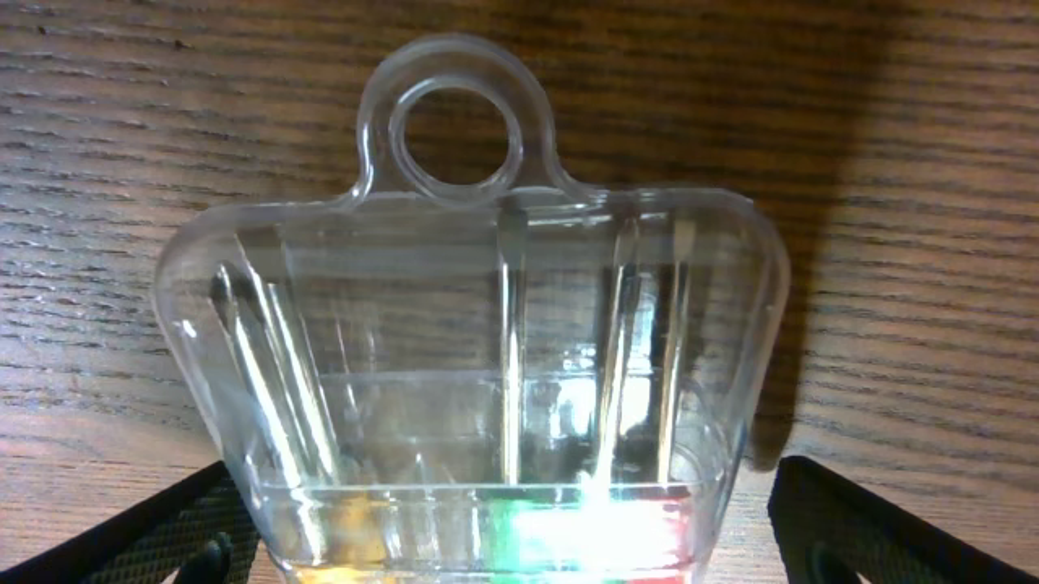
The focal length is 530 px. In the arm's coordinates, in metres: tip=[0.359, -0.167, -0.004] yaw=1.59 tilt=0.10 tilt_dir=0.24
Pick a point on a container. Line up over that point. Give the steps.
Container: at (471, 351)
Where the gripper would land: (513, 483)
Error right in the picture ≈ -0.006 m
Error up in the picture ≈ 0.027 m
Picture right, in the arm's axes = (cos(yaw), sin(yaw)) = (cos(1.59), sin(1.59)) = (-0.019, 1.000)
Picture up, in the arm's axes = (-sin(yaw), cos(yaw)) = (-1.000, -0.019)
Move = error right × picture right + error up × picture up = -0.006 × (-0.019, 1.000) + 0.027 × (-1.000, -0.019) = (-0.027, -0.007) m
Goal = tip + move = (0.359, -0.167) + (-0.027, -0.007) = (0.332, -0.174) m
Distance to move = √((-0.027)² + (-0.007)²) = 0.028 m
Lined up before moving (within 0.02 m)? 0.028 ≥ 0.02, so no
